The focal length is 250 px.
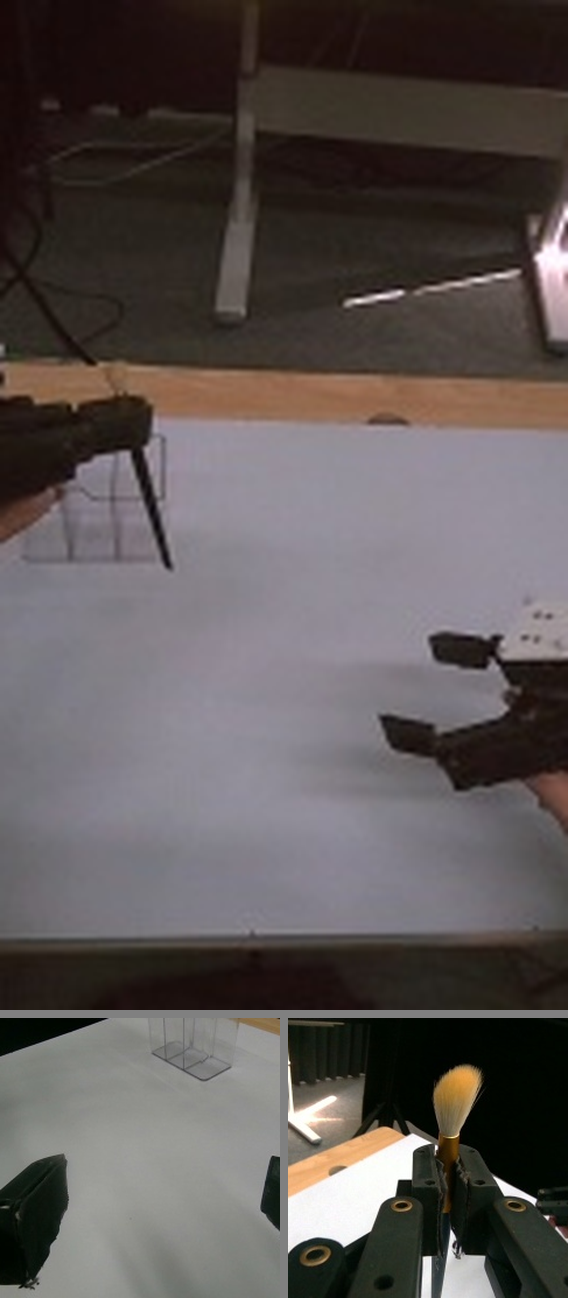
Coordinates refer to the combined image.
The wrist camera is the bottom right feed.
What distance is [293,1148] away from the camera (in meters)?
1.517

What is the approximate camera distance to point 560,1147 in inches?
44.43

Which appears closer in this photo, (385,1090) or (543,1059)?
(543,1059)

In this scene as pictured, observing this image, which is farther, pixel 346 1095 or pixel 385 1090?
pixel 346 1095

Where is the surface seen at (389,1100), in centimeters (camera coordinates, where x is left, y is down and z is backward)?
(24.1, -36.4, -159.1)

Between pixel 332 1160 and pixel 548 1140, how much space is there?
955 mm

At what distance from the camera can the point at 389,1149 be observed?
0.630 m

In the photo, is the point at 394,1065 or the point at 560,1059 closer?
the point at 560,1059

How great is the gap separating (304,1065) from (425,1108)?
130.4cm

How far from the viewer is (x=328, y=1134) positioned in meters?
1.708

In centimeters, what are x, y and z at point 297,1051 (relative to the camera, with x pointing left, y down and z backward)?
(106.1, -87.0, -201.7)

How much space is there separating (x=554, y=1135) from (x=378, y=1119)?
1048mm

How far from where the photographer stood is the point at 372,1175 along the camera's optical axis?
0.537 meters

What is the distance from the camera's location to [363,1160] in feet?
1.868

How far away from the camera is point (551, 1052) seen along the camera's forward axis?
1033mm

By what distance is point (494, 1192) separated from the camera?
3.09 inches

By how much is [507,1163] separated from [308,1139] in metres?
1.209
